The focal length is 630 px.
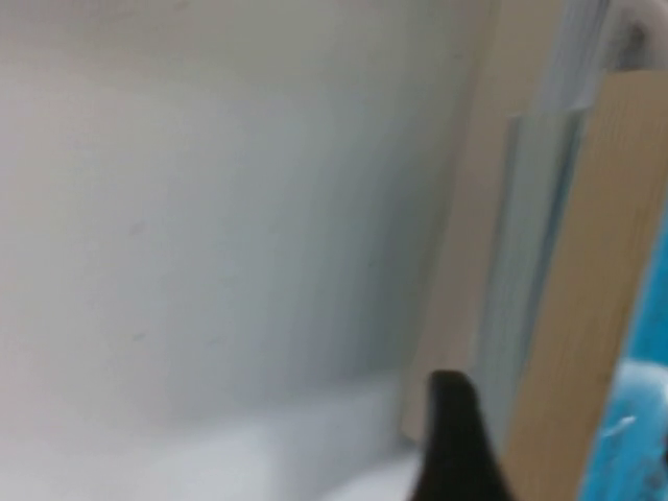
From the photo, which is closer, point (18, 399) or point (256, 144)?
point (18, 399)

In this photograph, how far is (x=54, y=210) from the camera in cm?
15.8

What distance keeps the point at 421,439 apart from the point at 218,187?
0.494 ft

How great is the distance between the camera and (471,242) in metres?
0.255

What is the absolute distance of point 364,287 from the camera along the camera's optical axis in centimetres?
24.6

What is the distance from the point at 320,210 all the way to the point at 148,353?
0.077 meters

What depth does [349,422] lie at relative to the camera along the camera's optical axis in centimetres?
25.4

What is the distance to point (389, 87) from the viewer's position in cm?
23.5

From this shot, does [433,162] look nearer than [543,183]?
No

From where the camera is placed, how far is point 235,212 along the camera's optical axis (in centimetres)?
19.7

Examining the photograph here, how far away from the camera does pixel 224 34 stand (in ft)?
0.598

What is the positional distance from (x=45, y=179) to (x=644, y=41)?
0.230 m

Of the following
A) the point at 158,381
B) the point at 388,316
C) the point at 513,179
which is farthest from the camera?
the point at 388,316

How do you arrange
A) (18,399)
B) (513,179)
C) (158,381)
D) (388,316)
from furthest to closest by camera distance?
(388,316), (513,179), (158,381), (18,399)

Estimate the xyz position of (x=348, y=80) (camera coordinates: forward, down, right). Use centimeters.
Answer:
(22.0, -6.2, 0.6)

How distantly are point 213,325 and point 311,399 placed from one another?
0.058m

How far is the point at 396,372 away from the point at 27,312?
157mm

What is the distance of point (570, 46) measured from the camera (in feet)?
0.759

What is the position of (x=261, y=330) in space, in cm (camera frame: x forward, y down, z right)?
(21.3, 2.4, -2.3)

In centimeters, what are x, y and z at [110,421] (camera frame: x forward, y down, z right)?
(18.0, 4.6, -6.2)

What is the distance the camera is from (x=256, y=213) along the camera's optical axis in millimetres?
203

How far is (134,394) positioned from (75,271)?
0.136 feet
